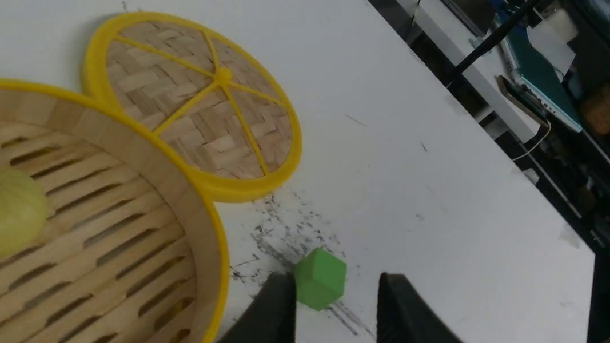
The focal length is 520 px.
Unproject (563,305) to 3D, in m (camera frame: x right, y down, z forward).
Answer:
(0.383, 0.198, 0.756)

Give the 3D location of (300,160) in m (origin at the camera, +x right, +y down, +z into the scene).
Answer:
(-0.005, -0.011, 0.559)

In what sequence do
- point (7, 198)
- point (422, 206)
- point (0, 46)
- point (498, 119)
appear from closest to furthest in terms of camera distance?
point (7, 198) → point (0, 46) → point (422, 206) → point (498, 119)

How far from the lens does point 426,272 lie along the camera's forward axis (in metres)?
0.589

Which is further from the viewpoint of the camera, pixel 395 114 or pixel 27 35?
pixel 395 114

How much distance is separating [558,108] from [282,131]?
866mm

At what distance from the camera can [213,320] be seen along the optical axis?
0.321 metres

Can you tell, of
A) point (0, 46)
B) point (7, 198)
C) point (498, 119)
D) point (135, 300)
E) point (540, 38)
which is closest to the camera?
point (7, 198)

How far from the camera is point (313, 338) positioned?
1.416 ft

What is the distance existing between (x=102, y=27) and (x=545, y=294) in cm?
66.7

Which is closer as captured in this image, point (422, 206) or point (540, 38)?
point (422, 206)

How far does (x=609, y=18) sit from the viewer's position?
196.4cm

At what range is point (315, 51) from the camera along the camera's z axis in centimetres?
73.2

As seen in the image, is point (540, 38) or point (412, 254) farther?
point (540, 38)

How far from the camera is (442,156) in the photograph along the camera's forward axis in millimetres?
792

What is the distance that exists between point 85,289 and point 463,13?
1.002 metres

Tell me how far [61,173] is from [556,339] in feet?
2.117

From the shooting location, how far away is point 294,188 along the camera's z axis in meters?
0.527

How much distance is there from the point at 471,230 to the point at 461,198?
0.187 ft

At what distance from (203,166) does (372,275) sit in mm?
210

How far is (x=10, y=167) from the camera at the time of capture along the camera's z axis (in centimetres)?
31.6

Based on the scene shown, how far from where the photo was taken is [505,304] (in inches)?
25.81

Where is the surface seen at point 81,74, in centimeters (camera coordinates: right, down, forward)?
(-18.5, -8.0, 43.4)
